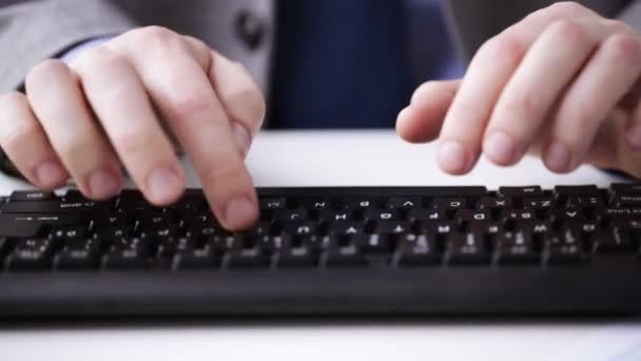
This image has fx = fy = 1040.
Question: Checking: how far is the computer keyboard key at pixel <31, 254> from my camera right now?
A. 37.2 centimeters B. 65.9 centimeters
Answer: A

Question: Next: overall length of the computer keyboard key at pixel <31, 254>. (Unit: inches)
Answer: 0.7 inches

